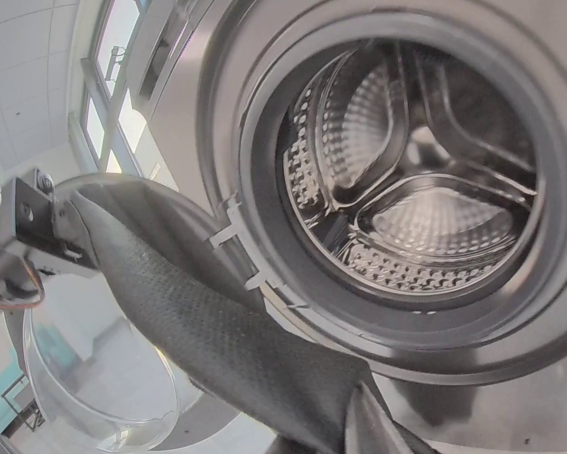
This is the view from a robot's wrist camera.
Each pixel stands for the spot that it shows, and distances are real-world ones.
Query: Can you estimate how far the spot at pixel <389, 177> is from the spot at pixel <273, 167>?
Result: 269 millimeters
Query: Farther one, the spot at pixel <460, 123> or the spot at pixel <389, 177>?
Result: The spot at pixel <389, 177>
Query: the spot at pixel <417, 26> or the spot at pixel <273, 167> nearer to camera
Result: The spot at pixel <417, 26>
Query: Let me know the depth of the spot at pixel <539, 370>.
Result: 131 millimeters
